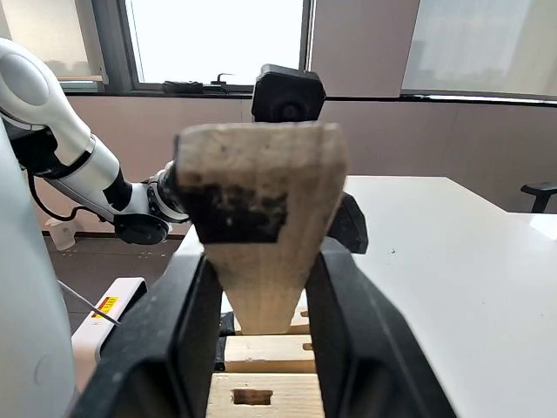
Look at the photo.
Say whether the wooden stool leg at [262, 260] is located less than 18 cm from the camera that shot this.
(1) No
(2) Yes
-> 2
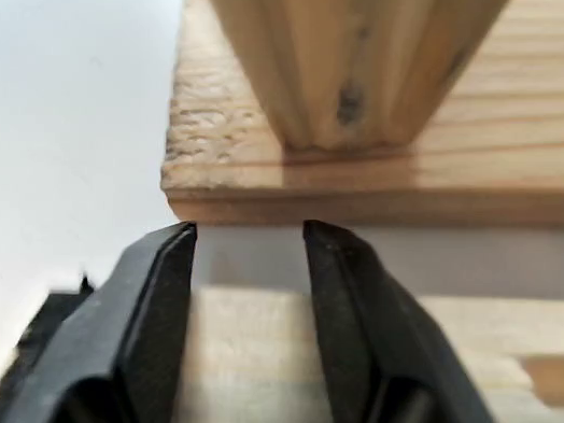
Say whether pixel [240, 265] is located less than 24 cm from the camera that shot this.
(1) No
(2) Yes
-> 2
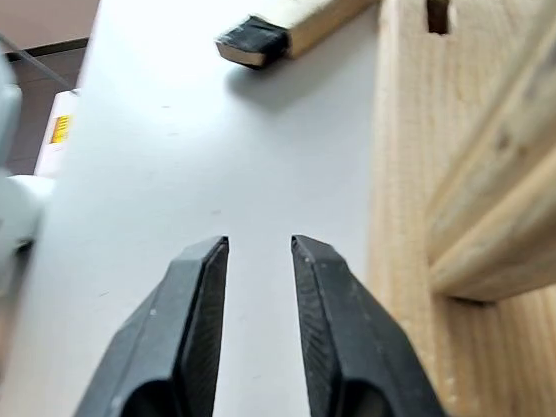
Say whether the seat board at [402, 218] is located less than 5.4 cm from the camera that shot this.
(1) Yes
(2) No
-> 2
